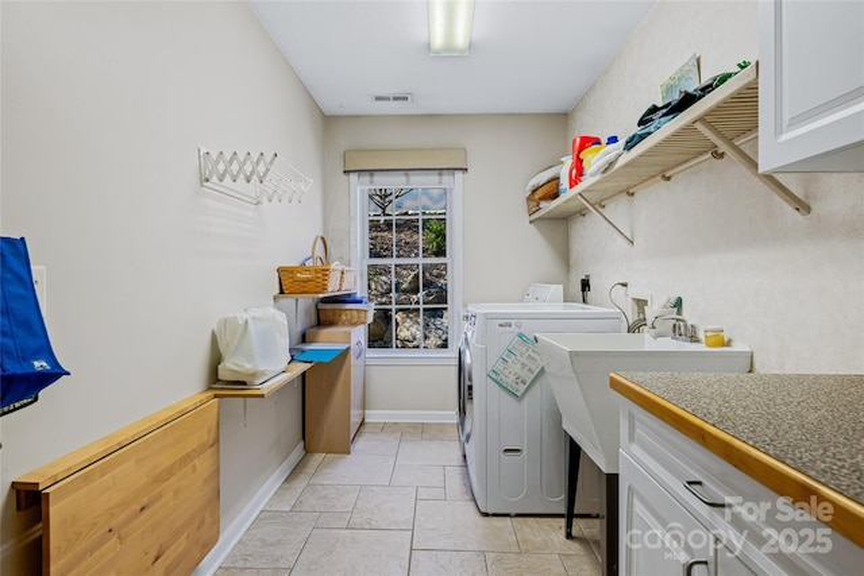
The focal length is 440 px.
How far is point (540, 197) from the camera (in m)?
3.213
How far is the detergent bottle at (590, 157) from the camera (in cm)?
245.9
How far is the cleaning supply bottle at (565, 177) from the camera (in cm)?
288.5
